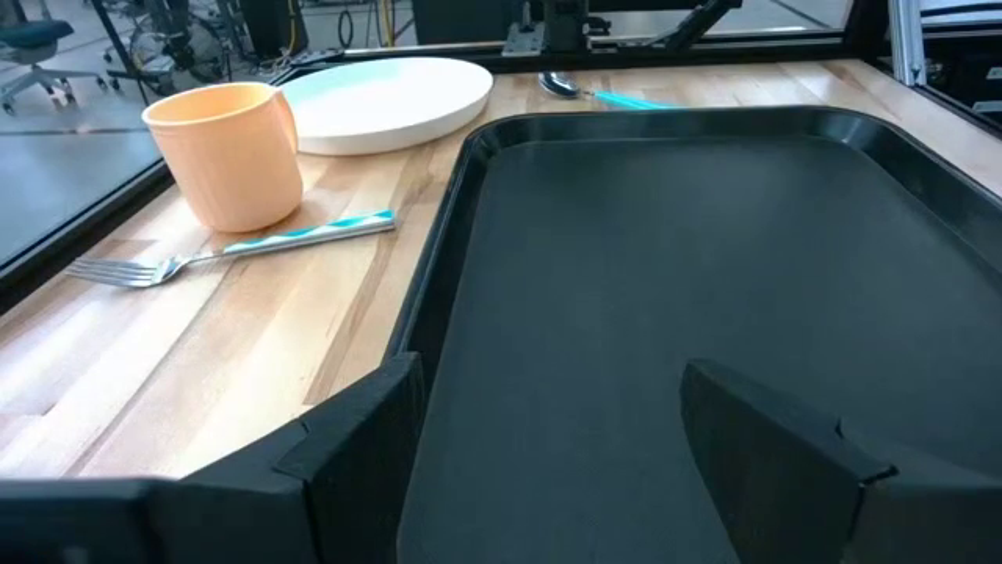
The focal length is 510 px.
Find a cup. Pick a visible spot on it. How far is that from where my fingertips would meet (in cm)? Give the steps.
Where the fingertips would meet: at (552, 375), depth ≈ 11.0 cm
Cup: at (221, 126), depth ≈ 33.0 cm
Ahead = object depth - fingertip depth = 33.0 - 11.0 = 22.0 cm
Right of the fingertips ≈ -19.7 cm
Down from the fingertips ≈ -12.5 cm
Straight-line distance = √(ahead² + right² + down²) = √(22.0² + (-19.7)² + (-12.5)²) = 32.1 cm
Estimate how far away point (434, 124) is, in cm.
46.1
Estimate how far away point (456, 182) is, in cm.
36.3
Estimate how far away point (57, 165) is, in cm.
260.7
